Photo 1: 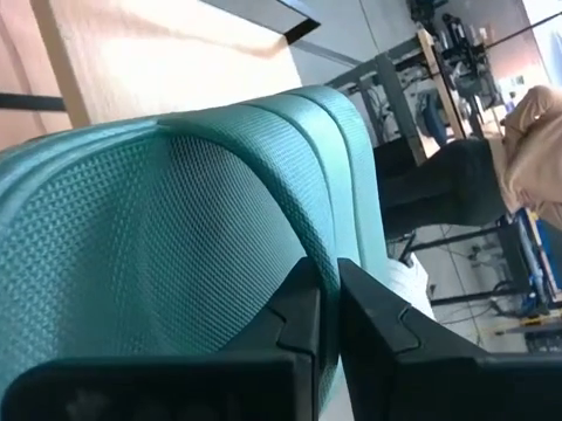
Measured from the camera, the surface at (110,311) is 0.10m away.
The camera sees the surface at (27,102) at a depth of 0.28m.
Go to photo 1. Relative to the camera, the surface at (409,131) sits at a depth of 2.77m.
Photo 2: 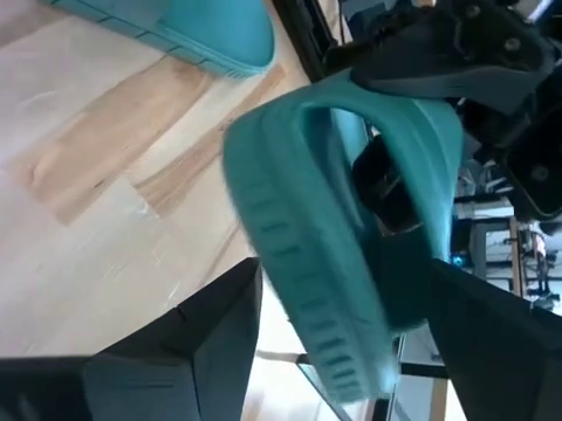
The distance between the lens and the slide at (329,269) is 0.10m.
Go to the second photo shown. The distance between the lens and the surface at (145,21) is 0.25m.
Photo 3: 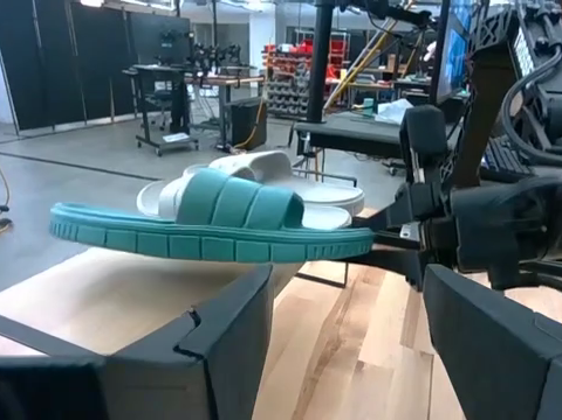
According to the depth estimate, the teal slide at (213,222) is 0.28m from the camera.
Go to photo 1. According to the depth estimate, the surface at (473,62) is 2.91m from the camera.
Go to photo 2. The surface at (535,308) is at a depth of 0.07m.
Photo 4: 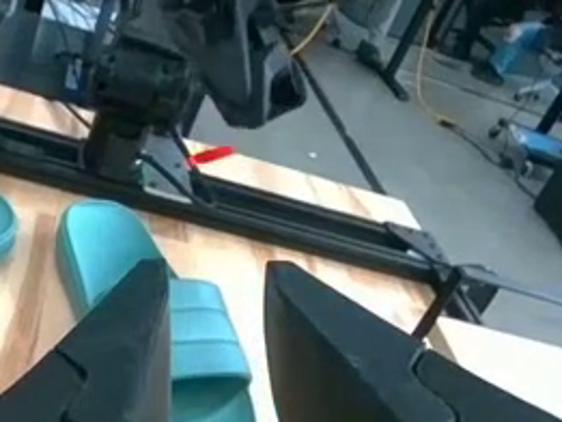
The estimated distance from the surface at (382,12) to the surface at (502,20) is 0.87m.
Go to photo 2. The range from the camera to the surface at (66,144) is 0.23m.
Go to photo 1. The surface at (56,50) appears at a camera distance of 0.15m.
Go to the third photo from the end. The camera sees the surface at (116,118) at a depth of 0.26m.
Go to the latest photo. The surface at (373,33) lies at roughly 5.05m from the camera.
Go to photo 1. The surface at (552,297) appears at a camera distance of 2.60m.
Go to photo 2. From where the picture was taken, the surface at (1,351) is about 0.19m away.
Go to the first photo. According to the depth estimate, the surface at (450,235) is 3.18m from the camera.
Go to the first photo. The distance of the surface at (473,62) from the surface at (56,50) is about 3.37m.
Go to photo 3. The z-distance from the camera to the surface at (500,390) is 0.07m.
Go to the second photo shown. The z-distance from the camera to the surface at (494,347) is 0.07m.
